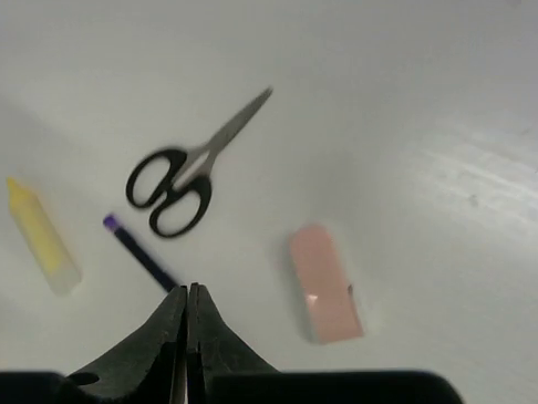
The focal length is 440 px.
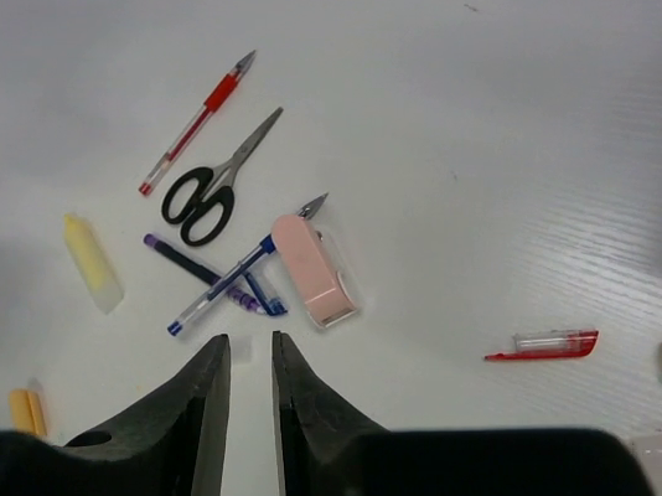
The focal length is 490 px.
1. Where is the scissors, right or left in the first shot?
Left
